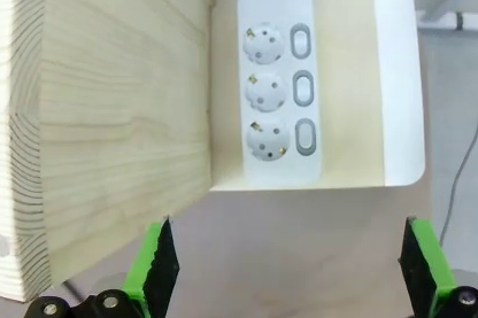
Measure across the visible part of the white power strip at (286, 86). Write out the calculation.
Actual size ≈ 6.7 cm
Opposite edges: (240, 88), (317, 85)
Size in the image = √((317 - 240)² + (88 - 85)²) = 77 px
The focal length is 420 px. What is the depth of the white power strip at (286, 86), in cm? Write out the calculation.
Distance = focal length · actual size / size in the image = 420 · 6.7 / 77 = 36.5 cm
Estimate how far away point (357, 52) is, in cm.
39.4
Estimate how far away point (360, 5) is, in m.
0.397
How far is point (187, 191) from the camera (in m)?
0.320
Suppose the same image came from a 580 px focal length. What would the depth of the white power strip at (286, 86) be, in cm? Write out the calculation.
Distance = focal length · actual size / size in the image = 580 · 6.7 / 77 = 50.5 cm
